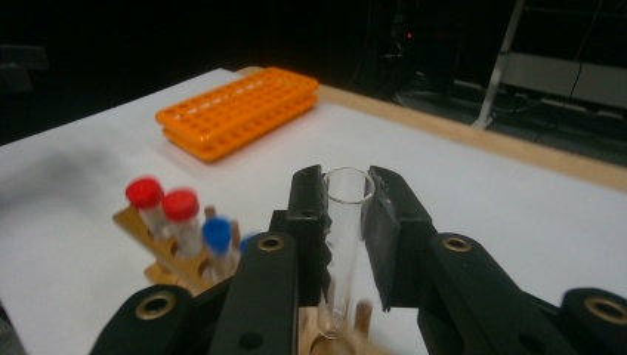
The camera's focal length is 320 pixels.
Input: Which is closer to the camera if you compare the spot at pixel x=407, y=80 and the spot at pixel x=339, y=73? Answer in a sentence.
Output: Between the spot at pixel x=407, y=80 and the spot at pixel x=339, y=73, the lens is nearest to the spot at pixel x=339, y=73.
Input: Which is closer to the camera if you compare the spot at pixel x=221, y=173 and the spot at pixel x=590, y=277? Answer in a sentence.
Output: Between the spot at pixel x=221, y=173 and the spot at pixel x=590, y=277, the lens is nearest to the spot at pixel x=590, y=277.
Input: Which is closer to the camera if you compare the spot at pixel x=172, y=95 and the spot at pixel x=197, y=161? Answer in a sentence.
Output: Between the spot at pixel x=172, y=95 and the spot at pixel x=197, y=161, the lens is nearest to the spot at pixel x=197, y=161.
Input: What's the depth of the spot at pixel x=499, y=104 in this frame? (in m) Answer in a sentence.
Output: The camera sees the spot at pixel x=499, y=104 at a depth of 1.870 m.
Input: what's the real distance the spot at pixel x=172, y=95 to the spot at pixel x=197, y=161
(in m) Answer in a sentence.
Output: Measured in 3D, the distance from the spot at pixel x=172, y=95 to the spot at pixel x=197, y=161 is 0.261 m.
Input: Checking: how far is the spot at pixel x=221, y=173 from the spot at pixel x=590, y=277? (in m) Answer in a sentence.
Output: The actual distance between the spot at pixel x=221, y=173 and the spot at pixel x=590, y=277 is close to 0.409 m.
